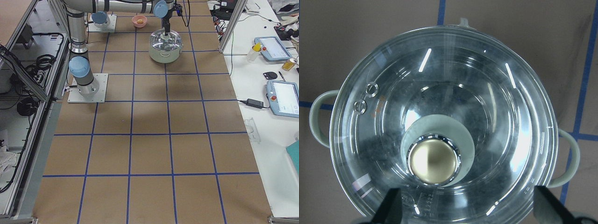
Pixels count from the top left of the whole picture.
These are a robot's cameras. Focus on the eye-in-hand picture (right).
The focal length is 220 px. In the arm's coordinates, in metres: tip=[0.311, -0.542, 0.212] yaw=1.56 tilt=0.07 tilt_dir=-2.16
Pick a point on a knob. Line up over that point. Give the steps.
Knob: pixel (434, 162)
Where the gripper would land: (465, 177)
Offset right in the picture ≈ -0.024 m
Offset up in the picture ≈ 0.019 m
Picture right, in the arm's axes = (cos(yaw), sin(yaw)) = (cos(1.56), sin(1.56)) = (0.011, 1.000)
Picture up, in the arm's axes = (-sin(yaw), cos(yaw)) = (-1.000, 0.011)
Move = offset right × picture right + offset up × picture up = -0.024 × (0.011, 1.000) + 0.019 × (-1.000, 0.011) = (-0.019, -0.024) m
New position = tip + move = (0.311, -0.542) + (-0.019, -0.024) = (0.292, -0.566) m
Distance to move = √((-0.019)² + (-0.024)²) = 0.031 m
Lined up before moving (within 0.02 m)? 0.031 ≥ 0.02, so no
